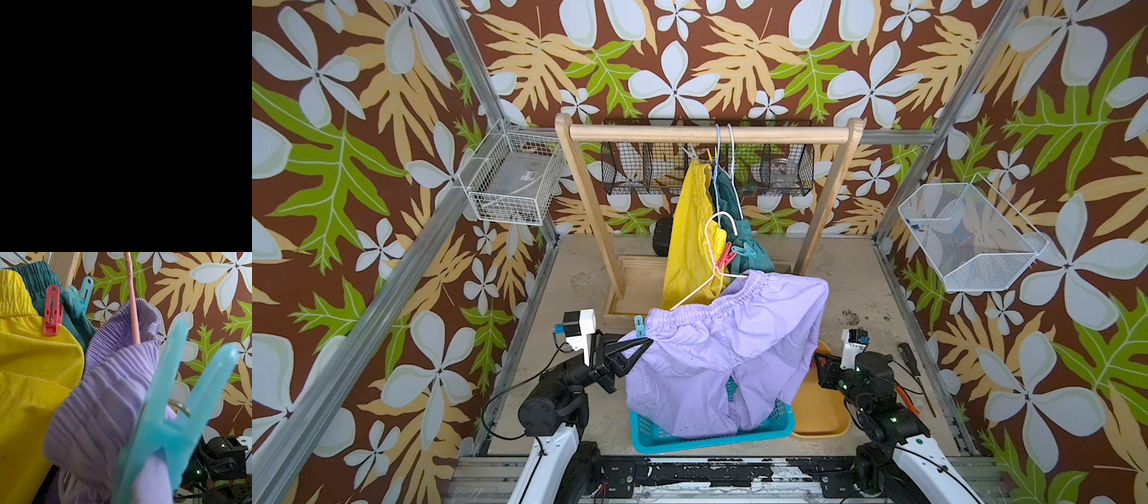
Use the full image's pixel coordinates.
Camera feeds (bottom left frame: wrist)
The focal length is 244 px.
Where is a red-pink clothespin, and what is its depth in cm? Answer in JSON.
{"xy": [52, 310], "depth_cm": 23.9}
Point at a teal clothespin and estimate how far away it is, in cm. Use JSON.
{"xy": [87, 292], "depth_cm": 27.8}
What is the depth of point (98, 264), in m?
0.893
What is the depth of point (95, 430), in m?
0.089
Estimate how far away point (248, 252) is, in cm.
78.0
